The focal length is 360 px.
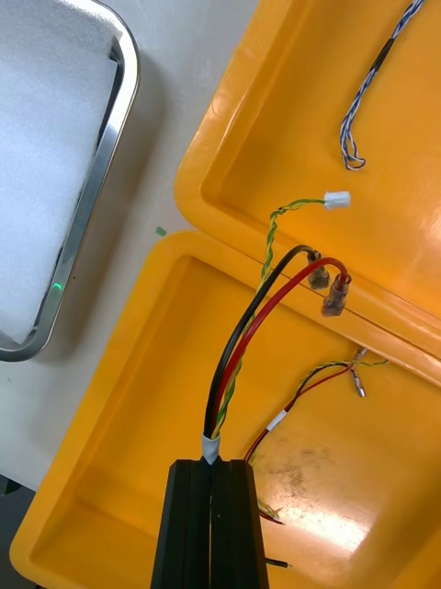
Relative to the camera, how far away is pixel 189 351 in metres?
0.295

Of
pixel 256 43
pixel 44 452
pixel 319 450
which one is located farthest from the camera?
pixel 44 452

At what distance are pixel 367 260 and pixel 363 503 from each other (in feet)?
0.700

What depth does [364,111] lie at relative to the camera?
24.4 centimetres

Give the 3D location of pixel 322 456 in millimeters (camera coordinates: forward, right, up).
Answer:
(306, 94, -137)

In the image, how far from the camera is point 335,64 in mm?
239

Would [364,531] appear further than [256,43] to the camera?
Yes

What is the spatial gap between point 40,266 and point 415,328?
26.8 centimetres

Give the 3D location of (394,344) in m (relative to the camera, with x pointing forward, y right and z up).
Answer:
(0.215, 0.108, -0.030)

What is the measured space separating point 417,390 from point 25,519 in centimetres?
31.8

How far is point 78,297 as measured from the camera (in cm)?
29.7

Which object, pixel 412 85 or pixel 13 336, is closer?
pixel 412 85

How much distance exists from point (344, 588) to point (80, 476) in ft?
0.877

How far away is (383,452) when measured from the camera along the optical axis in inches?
11.83

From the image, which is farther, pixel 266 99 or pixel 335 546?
pixel 335 546

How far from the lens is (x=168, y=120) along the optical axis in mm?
260

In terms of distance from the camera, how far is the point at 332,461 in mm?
306

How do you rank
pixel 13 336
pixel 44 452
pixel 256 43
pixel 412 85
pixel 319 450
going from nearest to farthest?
1. pixel 256 43
2. pixel 412 85
3. pixel 13 336
4. pixel 319 450
5. pixel 44 452

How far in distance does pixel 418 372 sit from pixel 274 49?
202 millimetres

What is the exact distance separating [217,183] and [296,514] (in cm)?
29.1

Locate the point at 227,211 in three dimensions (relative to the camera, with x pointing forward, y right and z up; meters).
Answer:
(0.219, 0.009, 0.050)

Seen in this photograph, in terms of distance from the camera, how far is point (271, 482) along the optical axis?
316 mm

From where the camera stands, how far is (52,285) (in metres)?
0.262
